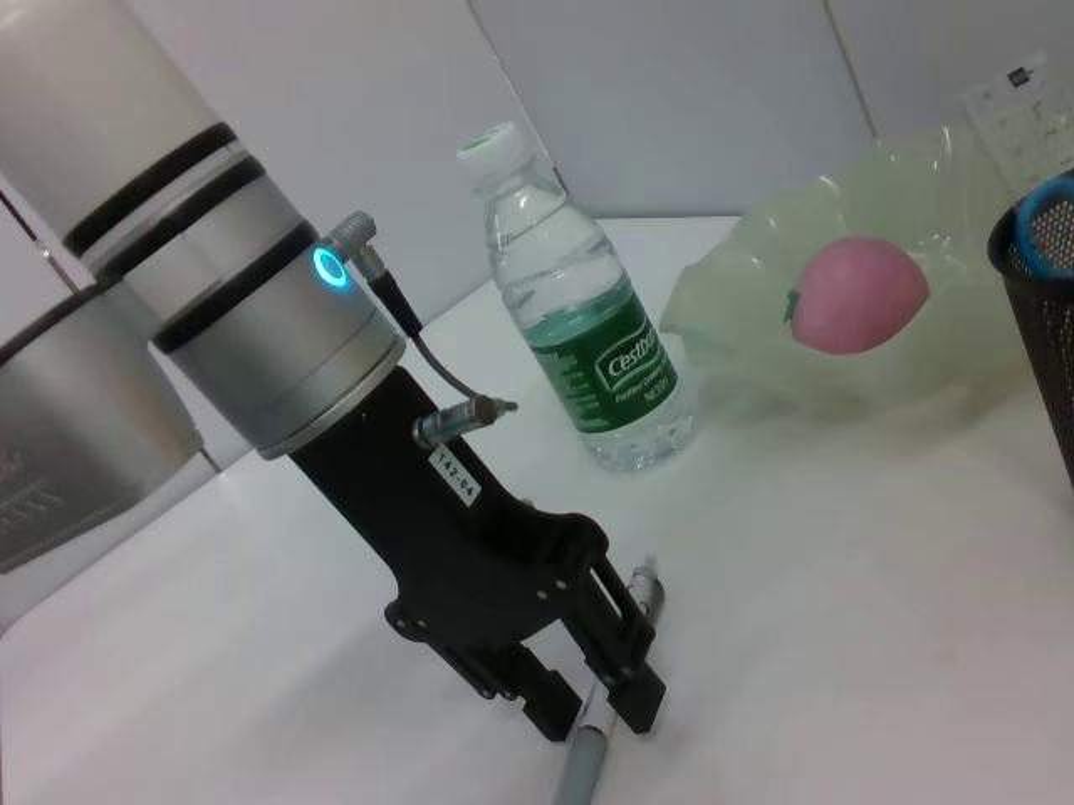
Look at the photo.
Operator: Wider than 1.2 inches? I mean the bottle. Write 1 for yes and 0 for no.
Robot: 1
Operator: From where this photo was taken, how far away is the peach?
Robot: Somewhere near 17.8 inches.
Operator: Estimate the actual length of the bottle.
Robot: Best guess, 7.1 inches.
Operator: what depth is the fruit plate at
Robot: It's about 21.0 inches away.
